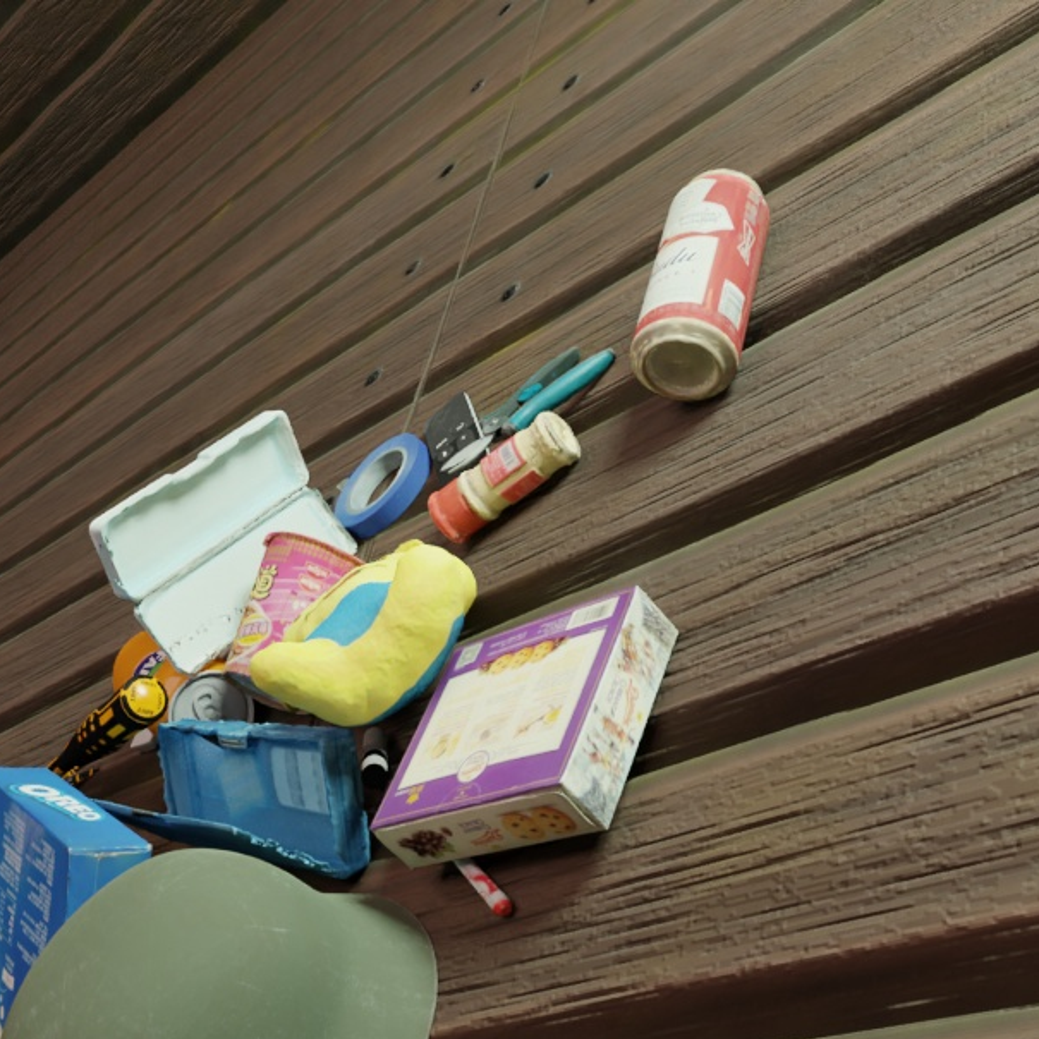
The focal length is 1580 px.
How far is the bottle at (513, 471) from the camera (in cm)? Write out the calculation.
Edge pixels: (436, 527), (570, 426)
Physical span across the line of sight ~ 11.6 cm
Span in the image = sqrt((570 - 436)**2 + (527 - 426)**2) = 168 px
Distance = focal length * physical span / span in the image = 1580 * 11.6 / 168 = 109.1 cm
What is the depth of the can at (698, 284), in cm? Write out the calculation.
Edge pixels: (727, 169), (673, 401)
Physical span across the line of sight ~ 15.4 cm
Span in the image = sqrt((727 - 673)**2 + (401 - 169)**2) = 238 px
Distance = focal length * physical span / span in the image = 1580 * 15.4 / 238 = 102.2 cm
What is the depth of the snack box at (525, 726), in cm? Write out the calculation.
Edge pixels: (375, 834), (673, 624)
Physical span across the line of sight ~ 20.2 cm
Span in the image = sqrt((673 - 375)**2 + (834 - 624)**2) = 365 px
Distance = focal length * physical span / span in the image = 1580 * 20.2 / 365 = 87.4 cm
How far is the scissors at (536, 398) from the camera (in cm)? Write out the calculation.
Edge pixels: (433, 465), (610, 348)
Physical span across the line of sight ~ 15.1 cm
Span in the image = sqrt((610 - 433)**2 + (465 - 348)**2) = 212 px
Distance = focal length * physical span / span in the image = 1580 * 15.1 / 212 = 112.5 cm
